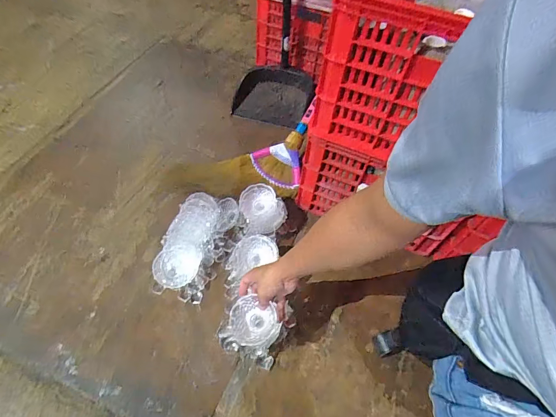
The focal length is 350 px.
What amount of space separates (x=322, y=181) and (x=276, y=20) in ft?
2.309

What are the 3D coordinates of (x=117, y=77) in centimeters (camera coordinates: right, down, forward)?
(-57.2, -46.6, 122.3)

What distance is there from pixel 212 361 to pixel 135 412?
0.603 feet

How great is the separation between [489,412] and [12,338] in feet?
3.020

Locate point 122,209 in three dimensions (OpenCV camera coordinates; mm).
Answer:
(-442, 2, 977)

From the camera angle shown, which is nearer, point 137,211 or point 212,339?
point 212,339

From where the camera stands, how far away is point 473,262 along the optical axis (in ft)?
1.360

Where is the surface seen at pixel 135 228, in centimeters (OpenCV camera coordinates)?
(-40.1, 5.6, 96.4)

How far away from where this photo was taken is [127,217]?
38.07 inches

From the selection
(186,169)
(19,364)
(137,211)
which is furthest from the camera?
(186,169)

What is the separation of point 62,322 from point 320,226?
68.2cm

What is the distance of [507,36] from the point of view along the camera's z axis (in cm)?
18.6

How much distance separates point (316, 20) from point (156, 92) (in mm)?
617

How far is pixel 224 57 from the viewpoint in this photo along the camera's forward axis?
4.618ft

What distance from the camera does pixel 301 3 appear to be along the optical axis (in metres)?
1.138

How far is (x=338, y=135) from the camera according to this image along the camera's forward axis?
2.602 feet

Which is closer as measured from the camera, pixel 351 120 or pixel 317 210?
pixel 351 120

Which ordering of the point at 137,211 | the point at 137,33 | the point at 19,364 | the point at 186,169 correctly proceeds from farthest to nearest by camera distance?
the point at 137,33 → the point at 186,169 → the point at 137,211 → the point at 19,364

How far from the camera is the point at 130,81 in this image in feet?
3.903

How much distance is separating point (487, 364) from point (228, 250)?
0.684m

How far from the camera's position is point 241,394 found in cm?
76.2

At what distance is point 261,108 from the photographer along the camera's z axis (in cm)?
125.2

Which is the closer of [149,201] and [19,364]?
[19,364]
